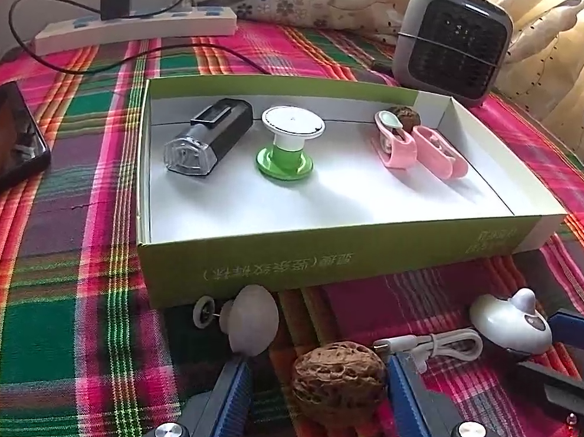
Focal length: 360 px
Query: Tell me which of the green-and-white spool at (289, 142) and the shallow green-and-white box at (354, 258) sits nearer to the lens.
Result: The shallow green-and-white box is in front.
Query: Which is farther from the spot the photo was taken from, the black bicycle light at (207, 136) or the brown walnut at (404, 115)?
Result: The brown walnut sits farther back.
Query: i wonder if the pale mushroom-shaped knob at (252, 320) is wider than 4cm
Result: No
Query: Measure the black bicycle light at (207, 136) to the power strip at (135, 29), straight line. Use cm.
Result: roughly 29.7cm
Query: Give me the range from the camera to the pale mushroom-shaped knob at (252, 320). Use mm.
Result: It's about 119mm away.
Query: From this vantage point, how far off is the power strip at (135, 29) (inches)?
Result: Estimated at 12.5in.
